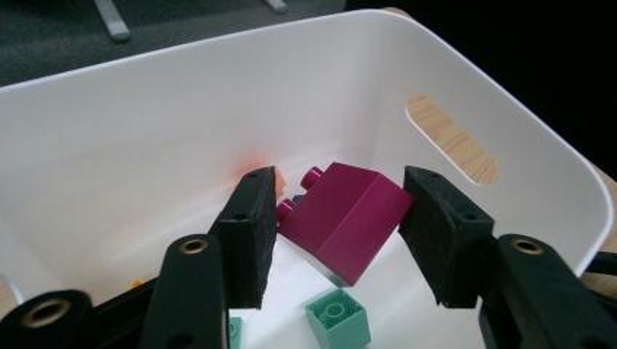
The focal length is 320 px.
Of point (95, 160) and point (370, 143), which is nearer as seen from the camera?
point (95, 160)

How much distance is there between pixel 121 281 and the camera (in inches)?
8.64

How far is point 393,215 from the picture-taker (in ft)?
0.303

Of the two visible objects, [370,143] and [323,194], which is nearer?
[323,194]

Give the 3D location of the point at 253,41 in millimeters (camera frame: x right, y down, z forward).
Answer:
(-30, -74, 174)

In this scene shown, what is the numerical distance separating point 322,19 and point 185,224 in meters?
0.179

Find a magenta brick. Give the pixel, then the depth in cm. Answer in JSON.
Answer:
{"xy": [342, 218], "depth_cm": 9.0}

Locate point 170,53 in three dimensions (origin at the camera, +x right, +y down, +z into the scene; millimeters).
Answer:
(-66, -59, 151)

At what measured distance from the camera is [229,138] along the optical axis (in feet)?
0.728

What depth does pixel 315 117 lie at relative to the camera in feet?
0.851

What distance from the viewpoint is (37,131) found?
0.452 feet

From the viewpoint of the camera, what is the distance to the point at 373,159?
296mm

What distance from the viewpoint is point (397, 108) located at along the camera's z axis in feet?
0.814

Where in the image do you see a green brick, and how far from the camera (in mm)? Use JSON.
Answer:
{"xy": [338, 317], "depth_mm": 209}

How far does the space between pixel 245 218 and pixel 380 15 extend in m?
0.186

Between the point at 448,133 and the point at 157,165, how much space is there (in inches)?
12.56

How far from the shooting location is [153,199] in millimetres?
220

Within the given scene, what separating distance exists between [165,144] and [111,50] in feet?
4.509

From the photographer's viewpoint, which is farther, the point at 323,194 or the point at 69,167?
the point at 69,167
